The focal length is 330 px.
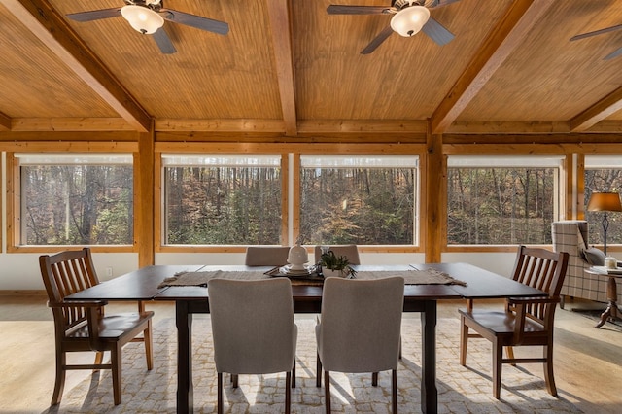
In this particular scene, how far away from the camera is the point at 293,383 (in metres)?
2.39

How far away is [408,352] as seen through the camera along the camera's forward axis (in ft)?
9.74

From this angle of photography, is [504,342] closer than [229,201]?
Yes

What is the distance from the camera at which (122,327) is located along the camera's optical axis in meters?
2.27

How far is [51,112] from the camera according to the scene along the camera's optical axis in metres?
4.47

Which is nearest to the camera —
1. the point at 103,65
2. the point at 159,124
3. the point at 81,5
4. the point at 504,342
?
the point at 504,342

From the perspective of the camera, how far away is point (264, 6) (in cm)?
285

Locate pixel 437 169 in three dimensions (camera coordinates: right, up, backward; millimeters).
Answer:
(1791, 528, -4676)

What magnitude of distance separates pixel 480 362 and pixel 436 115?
3.08m

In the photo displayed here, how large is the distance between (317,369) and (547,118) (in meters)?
4.63

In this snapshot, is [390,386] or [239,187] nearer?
[390,386]

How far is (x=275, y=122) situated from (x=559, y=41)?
3265 mm

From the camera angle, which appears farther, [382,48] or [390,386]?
[382,48]

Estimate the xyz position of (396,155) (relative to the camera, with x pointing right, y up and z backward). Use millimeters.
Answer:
(1227, 736, -4777)

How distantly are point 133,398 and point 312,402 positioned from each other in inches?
47.2

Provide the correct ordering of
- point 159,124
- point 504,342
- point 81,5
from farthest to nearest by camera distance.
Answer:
point 159,124, point 81,5, point 504,342

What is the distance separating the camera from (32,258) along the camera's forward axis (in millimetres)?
4699

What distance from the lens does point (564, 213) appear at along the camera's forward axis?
15.8 ft

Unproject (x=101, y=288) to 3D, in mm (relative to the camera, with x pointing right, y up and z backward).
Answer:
(-1335, -517, -2111)

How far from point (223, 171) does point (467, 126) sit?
11.7 feet

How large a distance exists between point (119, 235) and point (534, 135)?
6.17 meters

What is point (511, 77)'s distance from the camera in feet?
12.4

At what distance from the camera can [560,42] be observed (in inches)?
127
